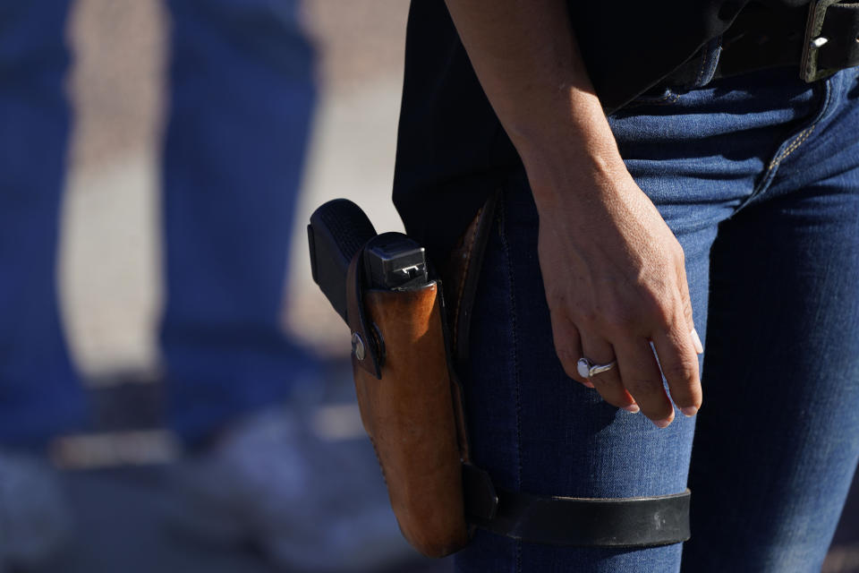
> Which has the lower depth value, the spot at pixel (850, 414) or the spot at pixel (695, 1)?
The spot at pixel (695, 1) is closest.
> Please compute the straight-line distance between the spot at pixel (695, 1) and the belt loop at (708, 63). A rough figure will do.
That's roughly 2 inches.
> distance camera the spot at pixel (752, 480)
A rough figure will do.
Its depth is about 43 inches.
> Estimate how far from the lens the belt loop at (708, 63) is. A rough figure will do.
37 inches or so.
